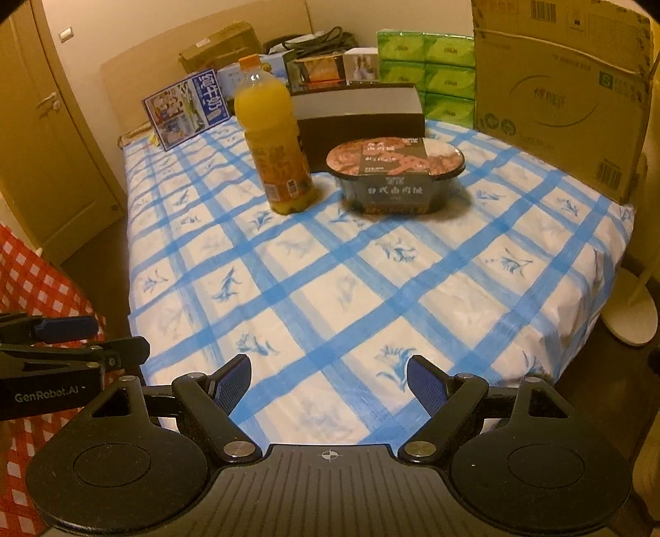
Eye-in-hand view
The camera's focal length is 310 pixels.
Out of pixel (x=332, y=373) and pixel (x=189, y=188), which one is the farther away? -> Pixel (x=189, y=188)
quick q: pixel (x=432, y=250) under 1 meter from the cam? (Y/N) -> Y
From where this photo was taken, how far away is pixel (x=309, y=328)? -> 0.358 meters
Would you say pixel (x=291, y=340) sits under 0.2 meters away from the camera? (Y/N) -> N
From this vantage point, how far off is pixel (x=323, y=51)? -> 1.256 meters
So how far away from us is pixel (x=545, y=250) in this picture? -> 0.367 meters
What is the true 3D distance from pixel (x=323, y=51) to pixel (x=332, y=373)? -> 1.601 meters
